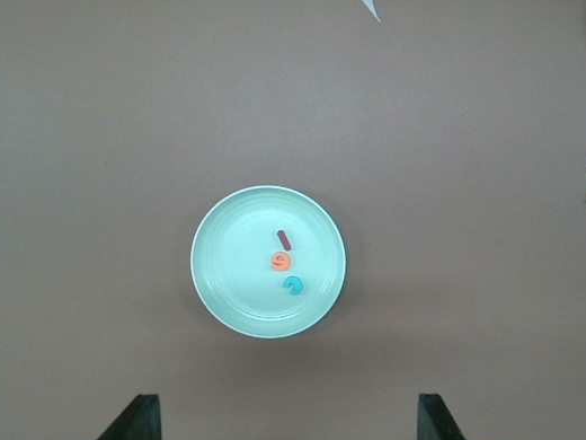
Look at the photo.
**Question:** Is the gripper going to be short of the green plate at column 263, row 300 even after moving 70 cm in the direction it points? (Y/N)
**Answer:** N

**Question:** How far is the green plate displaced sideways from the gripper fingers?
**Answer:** 6.3 cm left

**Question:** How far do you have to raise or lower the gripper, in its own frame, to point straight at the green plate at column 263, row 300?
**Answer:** 5.6 cm down

